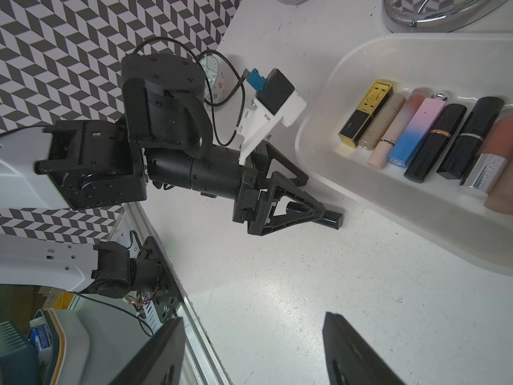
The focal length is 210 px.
Identify whether the lipstick at pixel (x=487, y=107) is left or right of the gripper in the image.
right
gap between jaw tips and the white storage box at pixel (x=475, y=66)?
roughly 297 mm
Compute the depth of the pale pink tube at pixel (x=376, y=161) in camera coordinates.
roughly 256 mm
Could you tell me the side and height adjustment to line the gripper up with the pale pink tube at pixel (x=376, y=161)?
right 158 mm, up 15 mm
how far ahead of the gripper tips is the lipstick at pixel (x=487, y=107) along its axis
roughly 163 mm
